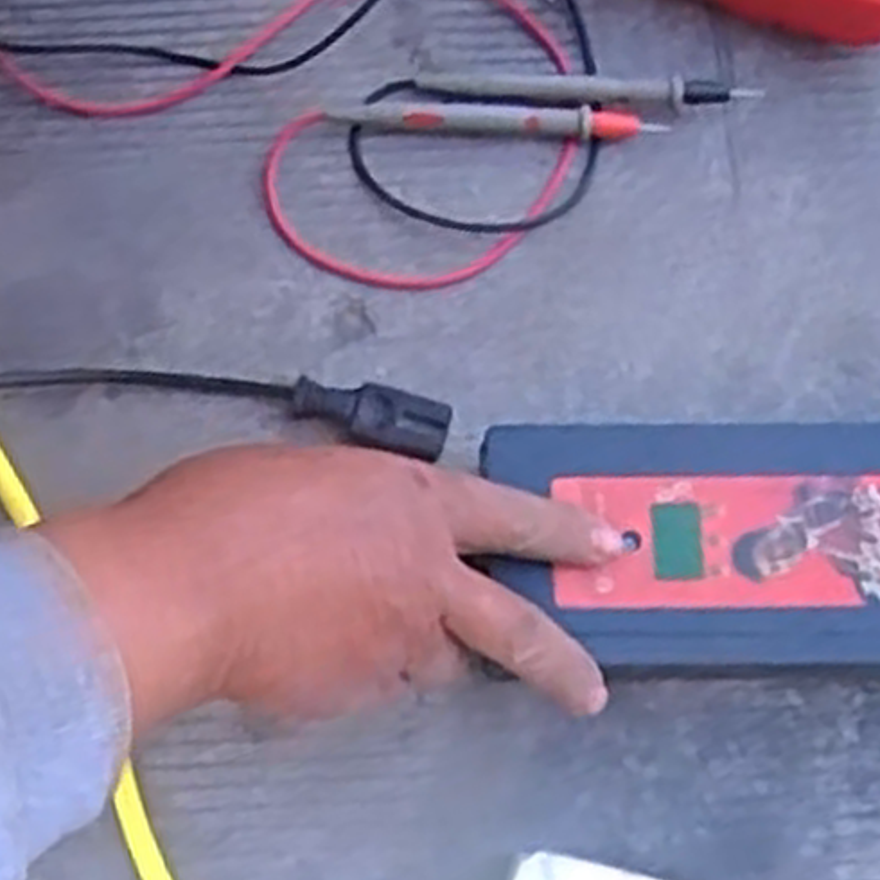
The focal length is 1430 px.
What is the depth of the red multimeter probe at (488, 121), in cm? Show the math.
Opposite edges: (317, 117), (659, 128)
True size: about 13.7 cm
Apparent size = sqrt((659 - 317)^2 + (128 - 117)^2) = 342 px
Depth = focal length * true size / apparent size = 1430 * 13.7 / 342 = 57.3 cm
